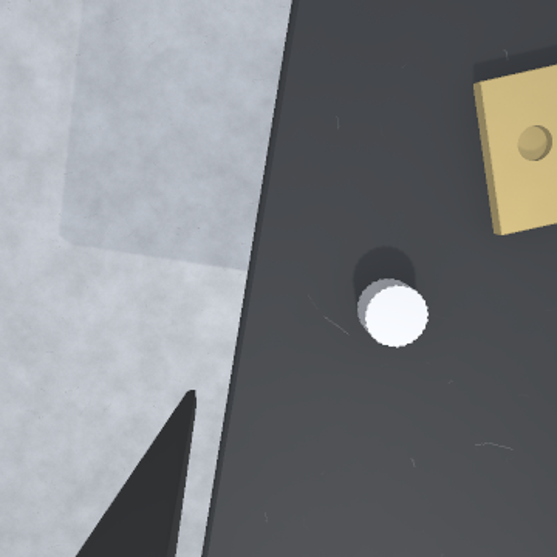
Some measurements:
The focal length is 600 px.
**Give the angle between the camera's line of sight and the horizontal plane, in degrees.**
78

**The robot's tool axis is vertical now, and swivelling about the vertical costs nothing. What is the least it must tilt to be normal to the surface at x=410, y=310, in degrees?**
0

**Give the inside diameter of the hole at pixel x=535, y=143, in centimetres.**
1.8

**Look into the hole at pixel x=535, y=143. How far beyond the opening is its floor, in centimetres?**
0.6

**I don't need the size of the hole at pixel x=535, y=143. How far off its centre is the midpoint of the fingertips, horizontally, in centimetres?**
13.5

